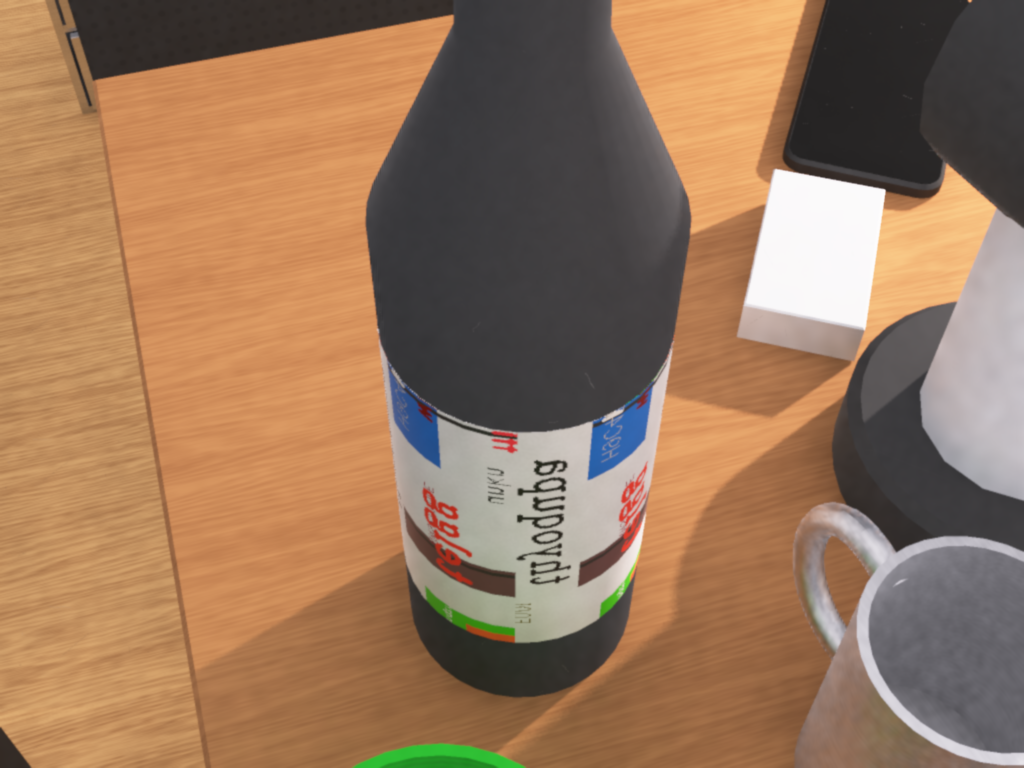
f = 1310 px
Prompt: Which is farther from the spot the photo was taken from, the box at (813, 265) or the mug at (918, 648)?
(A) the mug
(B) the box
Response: B

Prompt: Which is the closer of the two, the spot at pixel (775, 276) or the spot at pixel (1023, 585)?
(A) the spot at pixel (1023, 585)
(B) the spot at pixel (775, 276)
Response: A

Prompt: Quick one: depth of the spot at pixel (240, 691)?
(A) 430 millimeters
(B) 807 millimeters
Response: A

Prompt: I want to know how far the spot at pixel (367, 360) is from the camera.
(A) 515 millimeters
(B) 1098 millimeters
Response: A

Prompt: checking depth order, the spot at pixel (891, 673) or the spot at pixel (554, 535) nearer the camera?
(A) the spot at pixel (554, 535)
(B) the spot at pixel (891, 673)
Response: A

